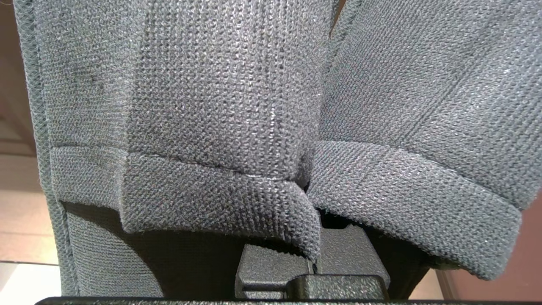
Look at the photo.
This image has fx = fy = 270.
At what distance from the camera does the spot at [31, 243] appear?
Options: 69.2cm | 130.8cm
69.2cm
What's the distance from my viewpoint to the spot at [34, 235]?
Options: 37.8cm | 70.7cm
70.7cm
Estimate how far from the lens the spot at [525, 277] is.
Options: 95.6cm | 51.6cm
51.6cm
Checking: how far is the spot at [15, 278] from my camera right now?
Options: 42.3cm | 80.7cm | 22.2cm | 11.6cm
42.3cm
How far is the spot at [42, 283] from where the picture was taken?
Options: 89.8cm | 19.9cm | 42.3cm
42.3cm
